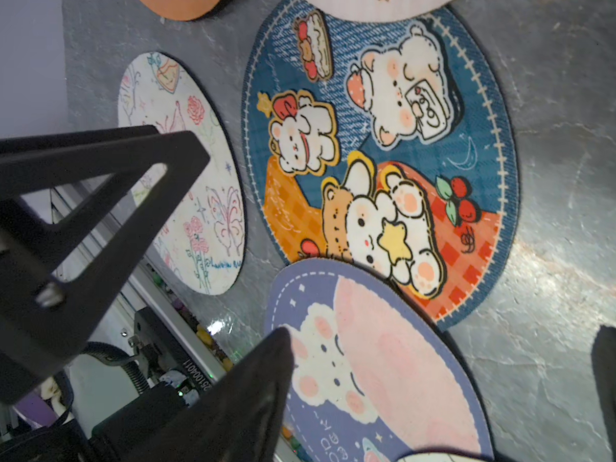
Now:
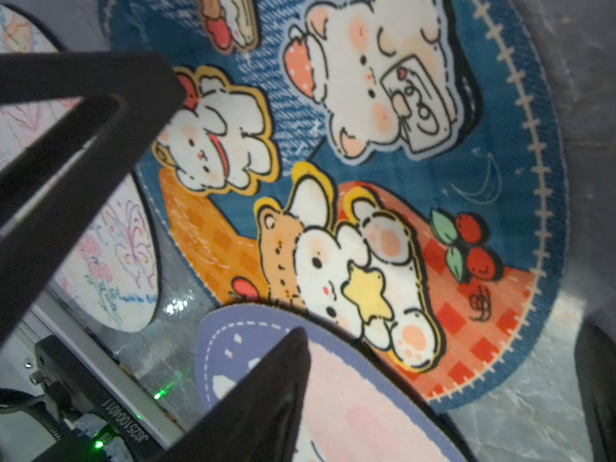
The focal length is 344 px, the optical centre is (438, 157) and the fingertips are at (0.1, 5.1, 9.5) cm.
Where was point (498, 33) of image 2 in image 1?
[471, 65]
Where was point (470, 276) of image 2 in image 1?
[460, 221]
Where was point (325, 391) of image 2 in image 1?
[363, 323]
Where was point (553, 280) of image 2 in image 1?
[511, 218]
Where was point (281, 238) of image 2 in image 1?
[338, 206]
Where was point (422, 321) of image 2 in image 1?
[431, 258]
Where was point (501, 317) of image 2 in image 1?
[481, 248]
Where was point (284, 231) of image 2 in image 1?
[340, 201]
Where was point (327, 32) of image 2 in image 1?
[373, 67]
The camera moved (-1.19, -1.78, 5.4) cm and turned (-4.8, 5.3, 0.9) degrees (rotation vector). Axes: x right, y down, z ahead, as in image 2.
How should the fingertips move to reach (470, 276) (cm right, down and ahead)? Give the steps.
In image 1: (460, 221)
Lens distortion: small
Corrected for the turn = (460, 221) rotated by (4.8, -5.3, -0.9) degrees = (429, 191)
Parallax in y = 191 - 276 = -85 px
Pixels from centre = 191 - 157 = 34 px
Depth = (focal length * move down - pixels from centre * move ahead) / parallax = (344 * (-1.78) - 34 * 5.4) / (-85) = (-612.32 - 183.6) / (-85) = -795.92 / (-85) = 9.4 cm
Right of the camera ≈ 0.9 cm
Down from the camera ≈ 3.0 cm
From the fingertips = (right, down, depth) - fingertips = (0.9, 3.0, 9.4) - (0.1, 5.1, 9.5) = (0.8, -2.1, -0.1) cm
Between the fingers? no
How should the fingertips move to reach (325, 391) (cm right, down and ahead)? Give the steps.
In image 1: (363, 323)
Lens distortion: small
Corrected for the turn = (363, 323) rotated by (4.8, -5.3, -0.9) degrees = (335, 294)
Parallax in y = 294 - 391 = -97 px
Pixels from centre = 294 - 157 = 137 px
Depth = (focal length * move down - pixels from centre * move ahead) / parallax = (344 * (-1.78) - 137 * 5.4) / (-97) = (-612.32 - 739.8) / (-97) = -1352.12 / (-97) = 13.9 cm
Right of the camera ≈ -4.6 cm
Down from the camera ≈ 8.9 cm
From the fingertips = (right, down, depth) - fingertips = (-4.6, 8.9, 13.9) - (0.1, 5.1, 9.5) = (-4.7, 3.8, 4.4) cm
Between the fingers? no
